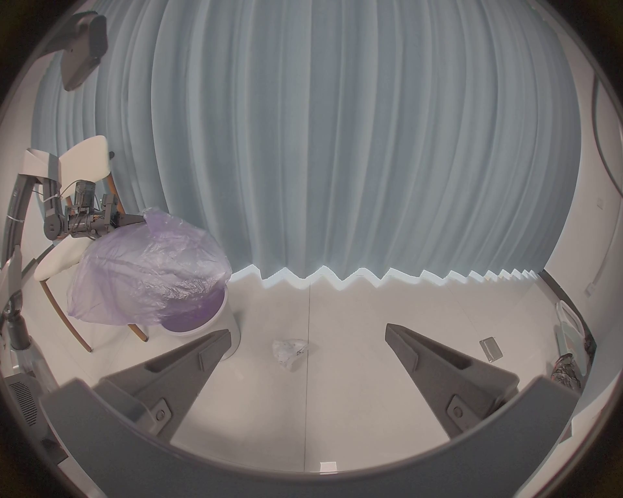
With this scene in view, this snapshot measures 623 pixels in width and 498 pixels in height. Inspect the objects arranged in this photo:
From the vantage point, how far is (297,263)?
780 millimetres

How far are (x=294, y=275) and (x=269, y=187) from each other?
0.427 m

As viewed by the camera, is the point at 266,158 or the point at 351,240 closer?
the point at 266,158

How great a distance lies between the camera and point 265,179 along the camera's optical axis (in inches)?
22.83

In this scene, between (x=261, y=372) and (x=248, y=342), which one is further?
(x=248, y=342)

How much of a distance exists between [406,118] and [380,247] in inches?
20.71

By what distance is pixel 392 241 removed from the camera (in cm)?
67.8

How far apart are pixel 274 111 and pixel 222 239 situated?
0.563 m

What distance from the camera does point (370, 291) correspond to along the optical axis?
72.5 cm

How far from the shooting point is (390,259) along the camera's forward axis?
736 millimetres

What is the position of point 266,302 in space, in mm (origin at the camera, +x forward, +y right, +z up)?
(688, -187, -223)

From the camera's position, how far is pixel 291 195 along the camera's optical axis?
61.2 centimetres

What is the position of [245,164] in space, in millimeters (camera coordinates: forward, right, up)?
(568, -244, 320)

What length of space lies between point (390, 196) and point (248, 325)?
0.740 m

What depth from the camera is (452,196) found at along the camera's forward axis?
54.2 cm

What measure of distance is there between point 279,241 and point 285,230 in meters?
0.055

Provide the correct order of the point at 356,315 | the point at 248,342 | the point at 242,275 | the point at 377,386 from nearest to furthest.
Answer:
the point at 377,386 < the point at 248,342 < the point at 356,315 < the point at 242,275

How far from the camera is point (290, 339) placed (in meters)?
0.543

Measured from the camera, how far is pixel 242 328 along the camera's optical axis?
58.2cm

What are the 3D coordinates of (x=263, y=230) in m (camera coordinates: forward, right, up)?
(0.664, -0.189, 0.079)

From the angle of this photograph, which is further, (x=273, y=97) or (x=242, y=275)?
(x=242, y=275)

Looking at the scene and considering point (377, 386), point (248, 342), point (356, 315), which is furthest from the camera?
point (356, 315)

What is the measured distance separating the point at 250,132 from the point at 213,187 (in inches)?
10.24
